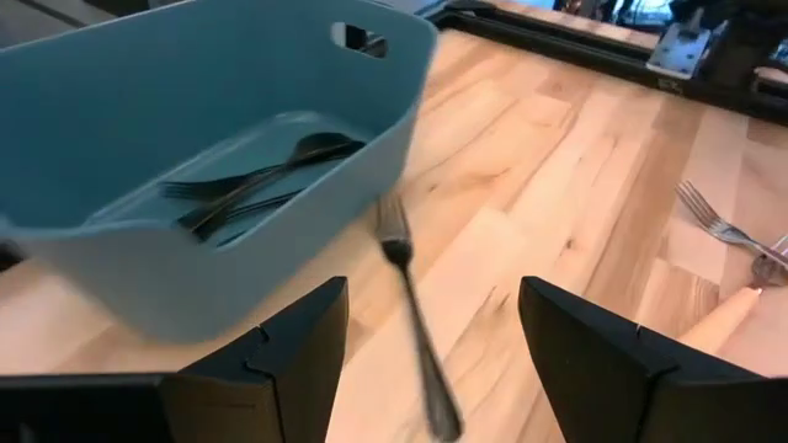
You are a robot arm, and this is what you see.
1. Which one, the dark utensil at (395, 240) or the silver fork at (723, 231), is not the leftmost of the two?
the silver fork
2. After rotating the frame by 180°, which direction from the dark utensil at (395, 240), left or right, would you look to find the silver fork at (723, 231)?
left
